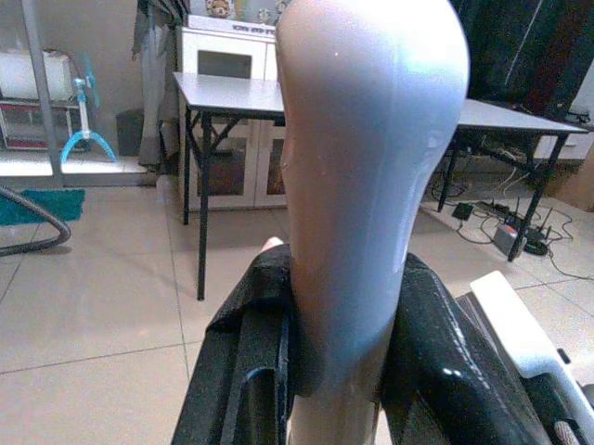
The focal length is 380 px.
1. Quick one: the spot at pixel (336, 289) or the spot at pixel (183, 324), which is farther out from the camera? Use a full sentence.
Of the spot at pixel (183, 324) and the spot at pixel (336, 289), the more distant from the viewpoint is the spot at pixel (183, 324).
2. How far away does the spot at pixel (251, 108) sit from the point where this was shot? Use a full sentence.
The camera's distance to the spot at pixel (251, 108) comes out to 99.6 cm.
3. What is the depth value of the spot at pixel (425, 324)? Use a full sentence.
In this image, the depth of the spot at pixel (425, 324) is roughly 6.1 cm.
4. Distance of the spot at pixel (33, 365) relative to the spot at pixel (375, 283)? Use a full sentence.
distance from the spot at pixel (375, 283) to the spot at pixel (33, 365) is roughly 119.4 cm
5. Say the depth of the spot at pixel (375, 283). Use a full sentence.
The z-distance from the camera to the spot at pixel (375, 283) is 6.0 cm.
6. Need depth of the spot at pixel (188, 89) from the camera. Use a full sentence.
The camera's distance to the spot at pixel (188, 89) comes out to 110.1 cm.
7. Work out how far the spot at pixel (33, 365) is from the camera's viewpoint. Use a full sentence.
The range from the camera to the spot at pixel (33, 365) is 96.3 cm.
